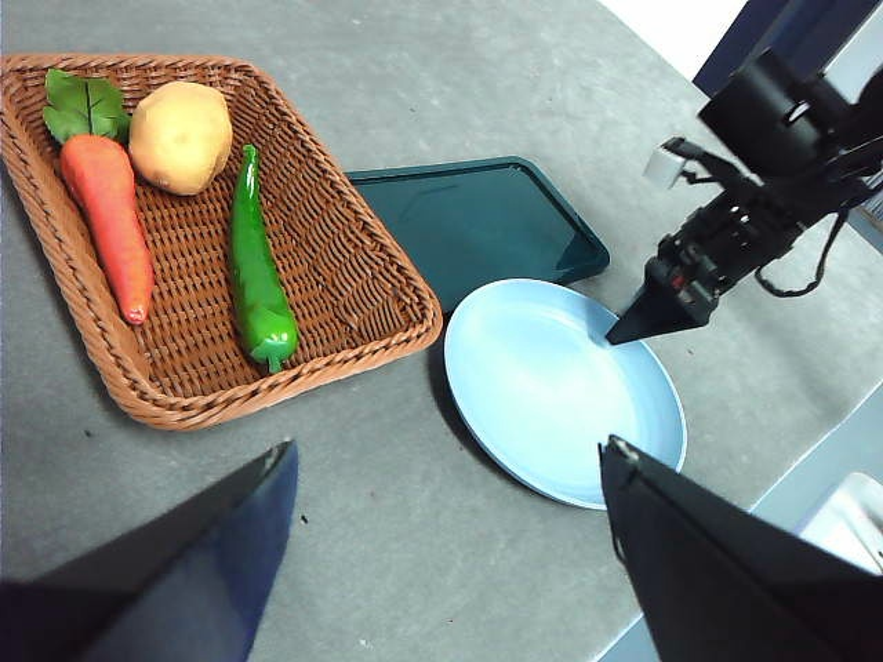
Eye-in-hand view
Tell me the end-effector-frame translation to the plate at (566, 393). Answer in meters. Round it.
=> 0.09 right, 0.14 down and 0.32 forward
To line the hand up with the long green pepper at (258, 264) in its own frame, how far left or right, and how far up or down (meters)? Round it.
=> 0.12 left and 0.03 down
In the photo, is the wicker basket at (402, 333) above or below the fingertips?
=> above
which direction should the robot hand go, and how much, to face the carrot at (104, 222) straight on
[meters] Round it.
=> 0.21 left and 0.00 up
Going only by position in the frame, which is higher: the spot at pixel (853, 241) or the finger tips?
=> the spot at pixel (853, 241)
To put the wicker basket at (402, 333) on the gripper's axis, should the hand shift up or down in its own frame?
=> down
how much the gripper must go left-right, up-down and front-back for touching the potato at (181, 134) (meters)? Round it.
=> 0.18 left, 0.05 up and 0.31 forward
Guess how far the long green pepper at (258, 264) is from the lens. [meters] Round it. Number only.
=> 0.40
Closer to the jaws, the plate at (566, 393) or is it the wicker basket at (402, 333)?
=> wicker basket
